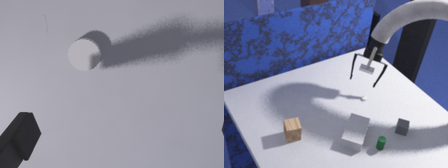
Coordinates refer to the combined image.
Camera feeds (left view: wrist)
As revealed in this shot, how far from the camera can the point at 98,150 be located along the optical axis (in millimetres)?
204

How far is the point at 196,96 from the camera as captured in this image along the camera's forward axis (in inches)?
7.53

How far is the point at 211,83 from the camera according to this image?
0.616ft

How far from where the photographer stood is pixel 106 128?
0.649 ft

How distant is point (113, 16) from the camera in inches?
6.78

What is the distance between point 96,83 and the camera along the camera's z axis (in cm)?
18.6

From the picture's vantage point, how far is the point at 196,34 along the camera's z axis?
0.176m

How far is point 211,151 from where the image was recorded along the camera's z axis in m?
0.208
